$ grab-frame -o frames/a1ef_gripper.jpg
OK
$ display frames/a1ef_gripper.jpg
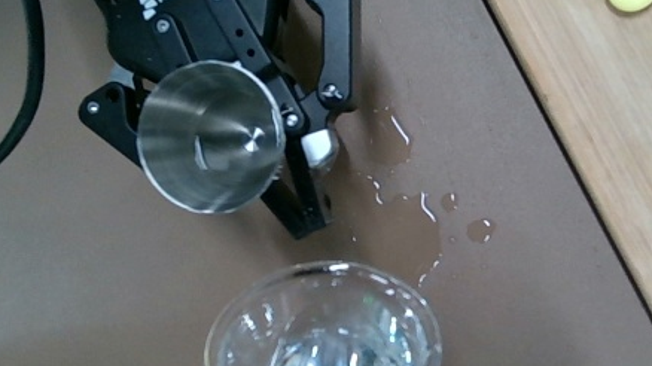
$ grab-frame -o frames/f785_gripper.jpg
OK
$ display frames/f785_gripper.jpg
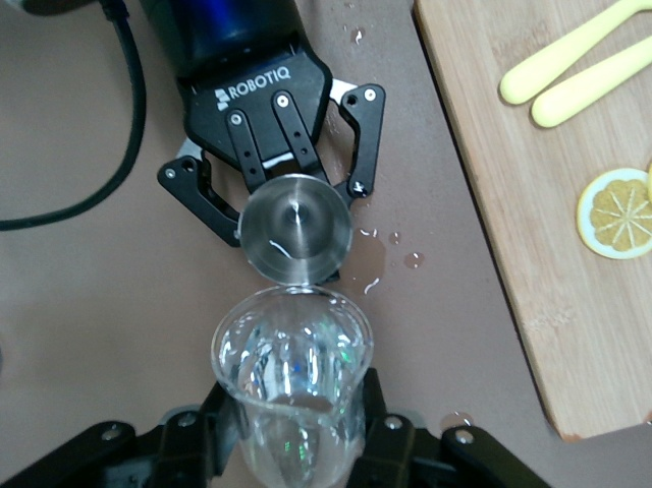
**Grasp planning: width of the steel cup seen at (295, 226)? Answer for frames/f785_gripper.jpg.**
4.7 centimetres

